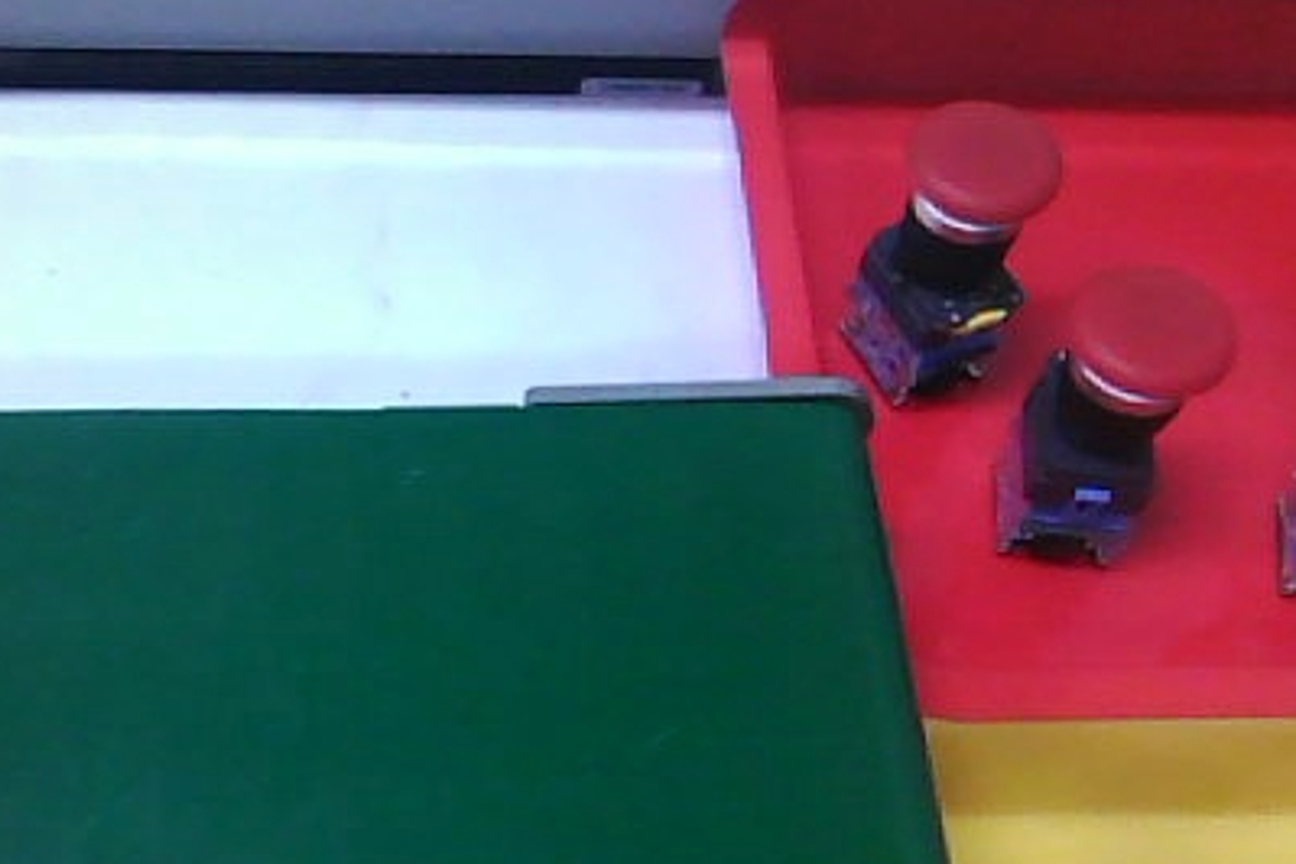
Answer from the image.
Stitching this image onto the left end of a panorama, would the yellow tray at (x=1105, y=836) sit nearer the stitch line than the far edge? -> yes
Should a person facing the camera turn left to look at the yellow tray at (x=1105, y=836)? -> yes
